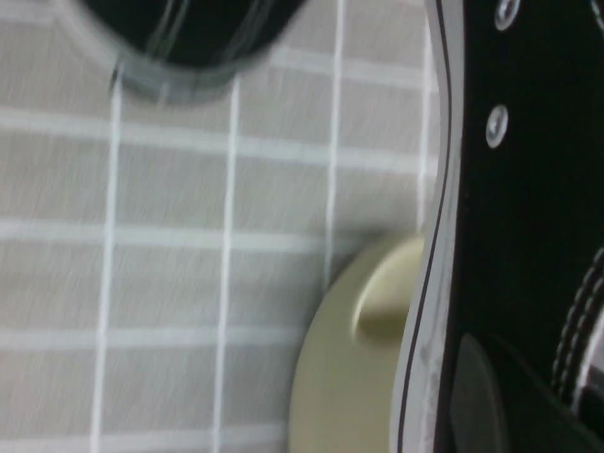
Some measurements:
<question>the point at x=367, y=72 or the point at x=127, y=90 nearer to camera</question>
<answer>the point at x=127, y=90</answer>
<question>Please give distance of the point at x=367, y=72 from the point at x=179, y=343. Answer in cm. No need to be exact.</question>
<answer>15 centimetres</answer>
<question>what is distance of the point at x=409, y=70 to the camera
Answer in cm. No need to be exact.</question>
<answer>28 centimetres</answer>
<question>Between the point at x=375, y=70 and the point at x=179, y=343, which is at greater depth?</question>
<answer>the point at x=375, y=70</answer>
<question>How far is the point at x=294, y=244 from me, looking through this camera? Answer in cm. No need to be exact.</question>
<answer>25 centimetres</answer>
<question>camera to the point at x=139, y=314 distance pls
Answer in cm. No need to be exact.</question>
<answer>23 centimetres</answer>
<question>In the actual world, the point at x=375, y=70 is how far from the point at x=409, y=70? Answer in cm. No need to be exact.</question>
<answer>2 centimetres</answer>
